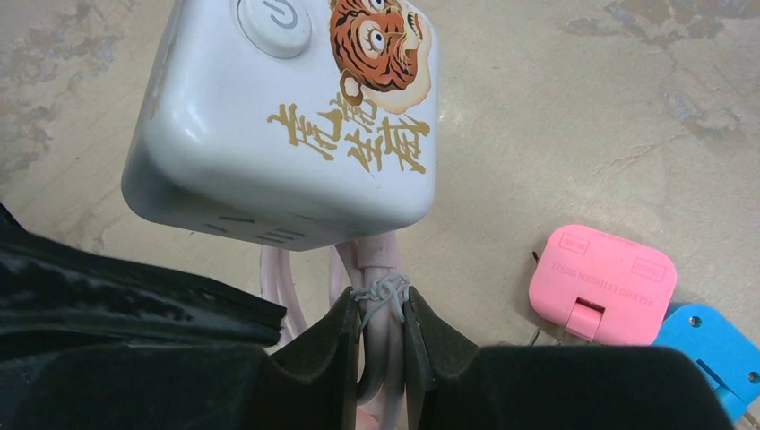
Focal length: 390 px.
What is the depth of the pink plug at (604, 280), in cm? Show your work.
Physical span ≈ 5.8 cm
Edges: (583, 337), (620, 237)
Span in pixels = √((620 - 583)² + (337 - 237)²) = 107 px
Distance = focal length × physical span / span in pixels = 390 × 5.8 / 107 = 21.1 cm
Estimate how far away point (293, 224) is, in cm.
8.7
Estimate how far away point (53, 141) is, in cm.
31.7
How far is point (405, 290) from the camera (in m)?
0.123
